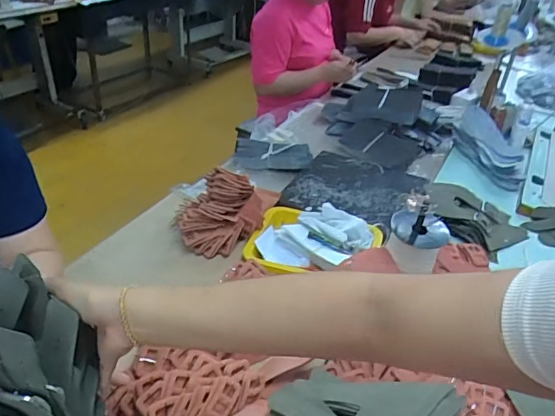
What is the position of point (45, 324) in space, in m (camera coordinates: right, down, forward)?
(-0.215, 0.108, 0.443)

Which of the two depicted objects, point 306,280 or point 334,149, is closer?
point 306,280

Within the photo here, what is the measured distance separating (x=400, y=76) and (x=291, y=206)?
109.0cm

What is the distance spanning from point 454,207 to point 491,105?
62.1 cm

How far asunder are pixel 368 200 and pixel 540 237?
1.248 feet

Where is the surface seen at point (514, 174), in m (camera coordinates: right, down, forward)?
(0.609, -0.087, 1.209)

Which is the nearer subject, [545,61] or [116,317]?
[116,317]

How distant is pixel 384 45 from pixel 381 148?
120.3cm

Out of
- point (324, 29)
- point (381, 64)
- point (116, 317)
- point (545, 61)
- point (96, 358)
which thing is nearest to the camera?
point (116, 317)

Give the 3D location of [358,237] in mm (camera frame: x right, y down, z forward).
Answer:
(164, 59, 960)

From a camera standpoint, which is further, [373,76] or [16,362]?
[373,76]

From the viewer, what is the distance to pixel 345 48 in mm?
2148

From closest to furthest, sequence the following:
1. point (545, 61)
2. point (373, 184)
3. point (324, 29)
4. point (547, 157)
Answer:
point (373, 184), point (547, 157), point (324, 29), point (545, 61)

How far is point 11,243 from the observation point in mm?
717

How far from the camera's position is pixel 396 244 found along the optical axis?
795mm

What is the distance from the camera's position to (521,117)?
1.41 m

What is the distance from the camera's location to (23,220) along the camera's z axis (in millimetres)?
729

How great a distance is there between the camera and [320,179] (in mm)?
1191

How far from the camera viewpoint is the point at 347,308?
14.63 inches

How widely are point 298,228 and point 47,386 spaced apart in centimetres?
61.6

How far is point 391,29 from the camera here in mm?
2395

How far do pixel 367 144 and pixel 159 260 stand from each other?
2.210ft

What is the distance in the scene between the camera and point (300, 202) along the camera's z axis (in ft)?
3.64
